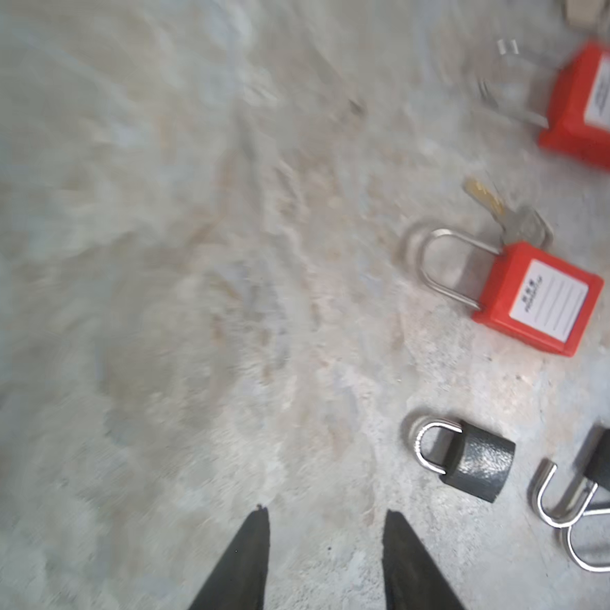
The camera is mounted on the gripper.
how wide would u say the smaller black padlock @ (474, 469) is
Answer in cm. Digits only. 3.1
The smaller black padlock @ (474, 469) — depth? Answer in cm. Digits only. 17.5
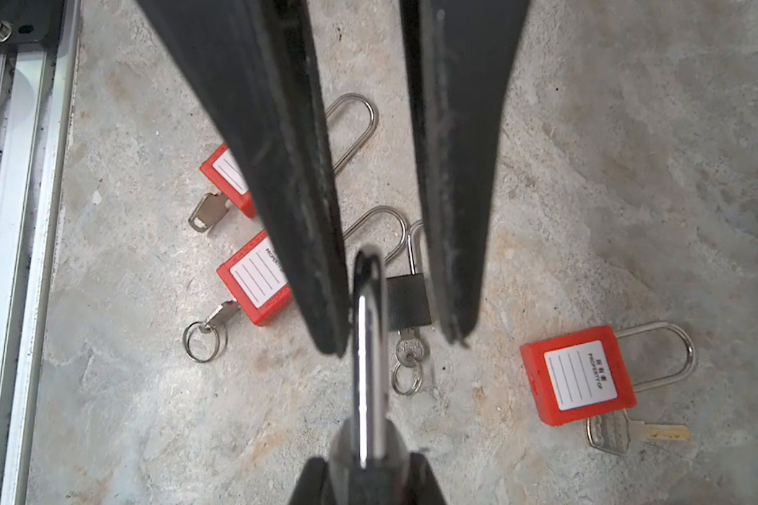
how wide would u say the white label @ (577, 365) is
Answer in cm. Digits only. 3.0
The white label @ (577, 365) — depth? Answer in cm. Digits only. 25.3
